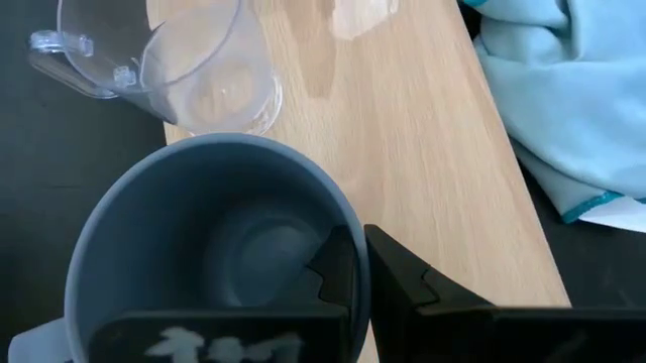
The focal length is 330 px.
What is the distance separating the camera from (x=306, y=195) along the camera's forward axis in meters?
0.127

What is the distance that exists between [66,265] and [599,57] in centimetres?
36.8

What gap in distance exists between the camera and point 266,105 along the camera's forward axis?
7.68 inches

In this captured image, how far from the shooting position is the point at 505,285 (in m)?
0.170

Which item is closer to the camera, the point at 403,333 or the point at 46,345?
the point at 403,333

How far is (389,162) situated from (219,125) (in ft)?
0.334

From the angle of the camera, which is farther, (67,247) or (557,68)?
(67,247)

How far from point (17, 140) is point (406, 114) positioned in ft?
0.962

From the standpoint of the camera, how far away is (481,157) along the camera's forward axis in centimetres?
17.9

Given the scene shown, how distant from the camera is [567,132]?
0.188m

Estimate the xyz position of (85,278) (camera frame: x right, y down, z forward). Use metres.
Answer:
(-0.066, 0.026, 0.091)

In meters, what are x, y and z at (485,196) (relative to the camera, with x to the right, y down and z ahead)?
(0.087, 0.006, 0.176)

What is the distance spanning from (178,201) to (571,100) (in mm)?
211

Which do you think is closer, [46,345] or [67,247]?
[46,345]

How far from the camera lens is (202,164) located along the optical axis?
4.25 inches

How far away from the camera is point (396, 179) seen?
0.598 feet

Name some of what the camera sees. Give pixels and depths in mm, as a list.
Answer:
- handle [29, 338]: 104 mm
- shelf [405, 131]: 186 mm

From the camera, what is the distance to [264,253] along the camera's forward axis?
14.8 centimetres
